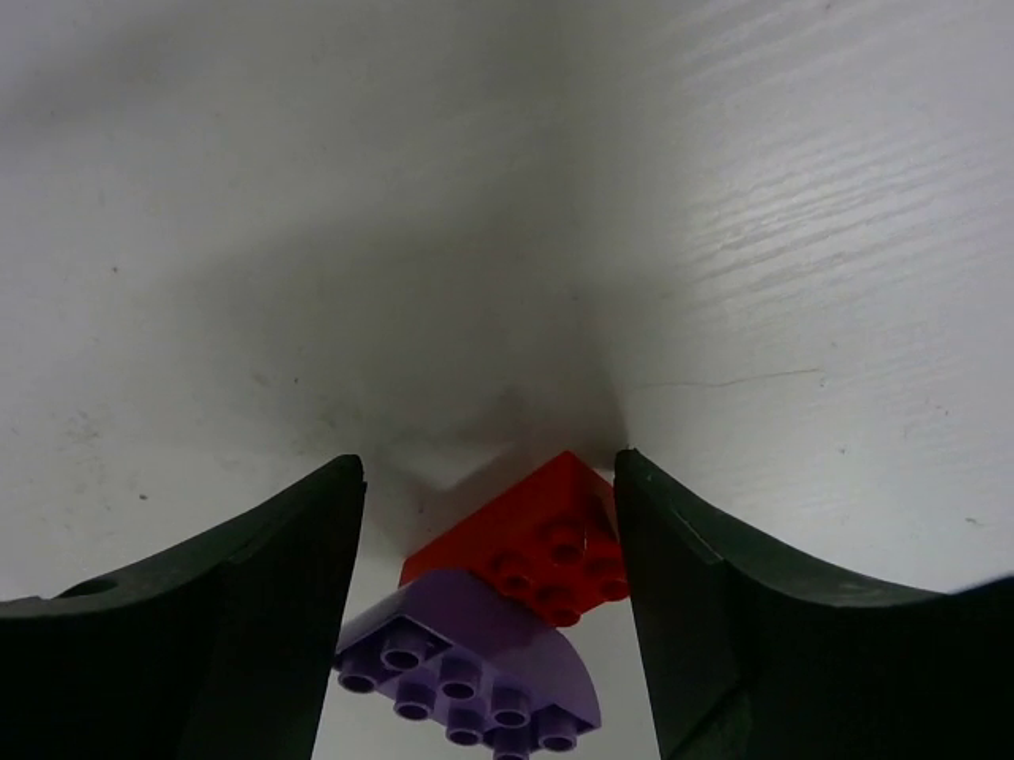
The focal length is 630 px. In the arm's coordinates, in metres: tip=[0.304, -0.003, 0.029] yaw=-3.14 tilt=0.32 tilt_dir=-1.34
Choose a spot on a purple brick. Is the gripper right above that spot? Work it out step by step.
Purple brick: pixel (463, 657)
Spot straight below the gripper: (490, 453)
Gap right in the picture ≈ -0.003 m
Gap up in the picture ≈ -0.030 m
Picture right, in the arm's axes = (cos(yaw), sin(yaw)) = (cos(-3.14), sin(-3.14)) = (-1.000, -0.002)
Picture up, in the arm's axes = (-sin(yaw), cos(yaw)) = (0.002, -1.000)
Move = gap right * picture right + gap up * picture up = -0.003 * (-1.000, -0.002) + (-0.030) * (0.002, -1.000) = (0.003, 0.030) m
Target = tip + move = (0.304, -0.003) + (0.003, 0.030) = (0.307, 0.027) m
Distance to move = sqrt(0.003^2 + 0.030^2) = 0.030 m
Lined up (within 0.02 m)? 0.030 >= 0.02, so no
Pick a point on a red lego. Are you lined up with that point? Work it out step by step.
Red lego: pixel (544, 545)
Spot straight below the gripper: (490, 453)
Gap right in the picture ≈ 0.014 m
Gap up in the picture ≈ -0.010 m
Picture right, in the arm's axes = (cos(yaw), sin(yaw)) = (cos(-3.14), sin(-3.14)) = (-1.000, -0.002)
Picture up, in the arm's axes = (-sin(yaw), cos(yaw)) = (0.002, -1.000)
Move = gap right * picture right + gap up * picture up = 0.014 * (-1.000, -0.002) + (-0.010) * (0.002, -1.000) = (-0.014, 0.010) m
Target = tip + move = (0.304, -0.003) + (-0.014, 0.010) = (0.290, 0.007) m
Distance to move = sqrt((-0.014)^2 + 0.010^2) = 0.017 m
Lined up (within 0.02 m)? 0.017 < 0.02, so yes
